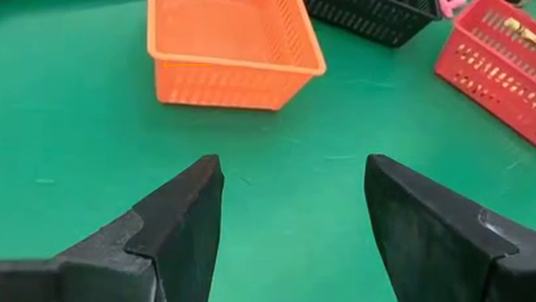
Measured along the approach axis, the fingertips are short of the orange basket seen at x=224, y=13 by 284 mm.
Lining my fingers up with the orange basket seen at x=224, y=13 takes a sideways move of 38 mm left.
